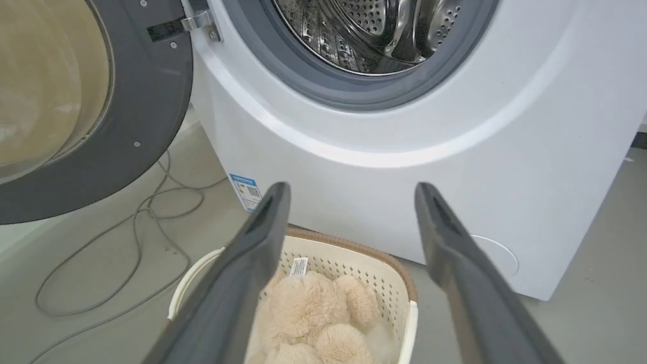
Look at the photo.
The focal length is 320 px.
Q: How far is the point at (x=131, y=295) from where the picture was taken (centimeters)?
A: 65.5
Q: Depth of the metal hinge @ (x=196, y=22) from the viewer (centimeters)?
A: 42.9
Q: Is the gap between the camera and the point at (x=119, y=284) smaller than 200 cm?
A: yes
Q: Along the viewing direction, how far away is the point at (x=153, y=13) (centimeters)?
A: 39.3
Q: Could you tell me how far apart the metal hinge @ (x=196, y=22) and the point at (x=131, y=295) really are (centimeters)?
A: 54.1
Q: What's the z-distance of the point at (x=363, y=174) from the camera (centimeters)?
A: 45.9
